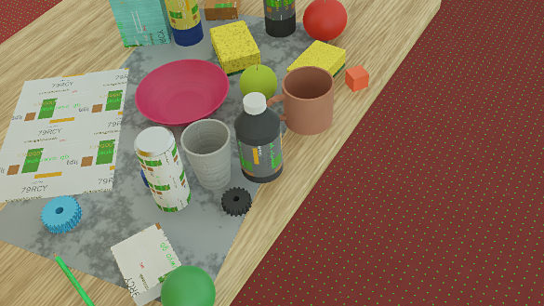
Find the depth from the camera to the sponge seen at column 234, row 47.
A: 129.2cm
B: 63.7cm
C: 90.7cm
C
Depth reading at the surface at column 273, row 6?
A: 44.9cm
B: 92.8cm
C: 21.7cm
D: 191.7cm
B
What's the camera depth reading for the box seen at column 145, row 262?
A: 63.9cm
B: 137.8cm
A
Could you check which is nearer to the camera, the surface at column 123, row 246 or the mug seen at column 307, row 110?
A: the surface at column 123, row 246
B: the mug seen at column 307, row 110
A
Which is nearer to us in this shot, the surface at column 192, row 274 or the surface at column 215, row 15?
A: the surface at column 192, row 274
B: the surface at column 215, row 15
A
